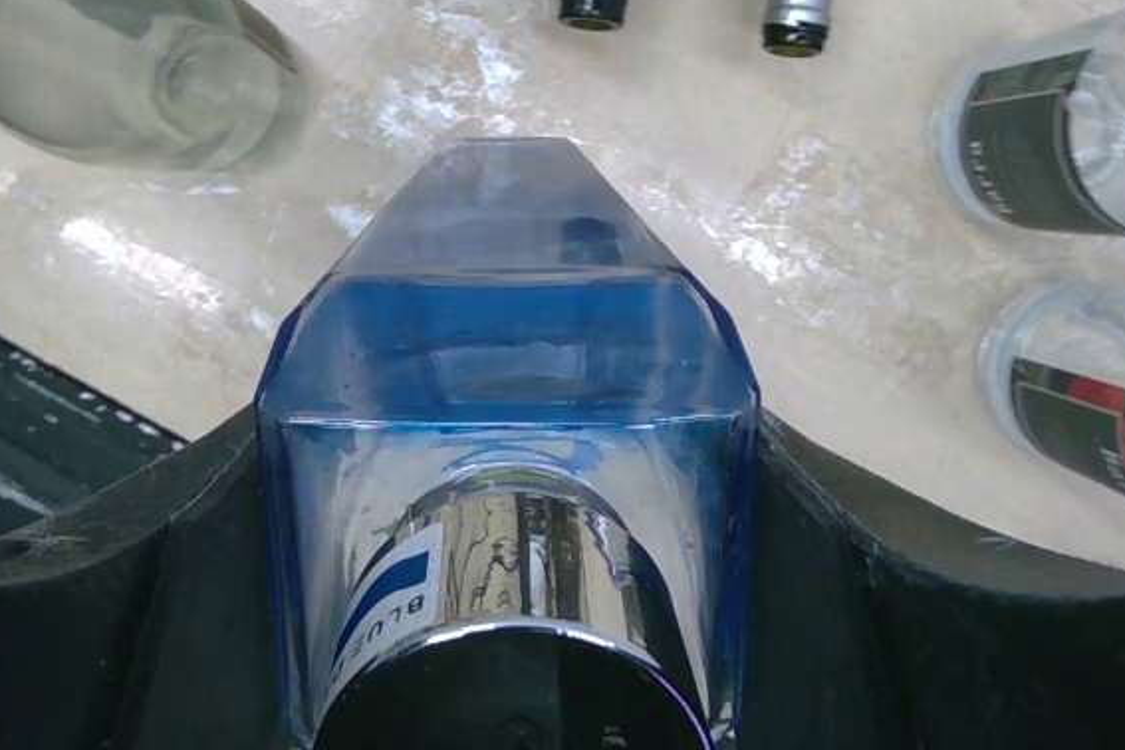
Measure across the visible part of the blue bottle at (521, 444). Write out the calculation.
Physical size ≈ 6.1 cm
Edges: (262, 444), (756, 444)
Size in pixels = 756 − 262 = 494 px
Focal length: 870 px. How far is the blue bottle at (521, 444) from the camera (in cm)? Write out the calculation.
Depth = focal length × physical size / size in pixels = 870 × 6.1 / 494 = 10.7 cm
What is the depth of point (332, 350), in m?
0.116
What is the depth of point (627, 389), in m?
0.110
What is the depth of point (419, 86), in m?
0.424
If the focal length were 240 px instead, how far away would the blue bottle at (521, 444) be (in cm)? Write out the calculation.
Depth = focal length × physical size / size in pixels = 240 × 6.1 / 494 = 3.0 cm
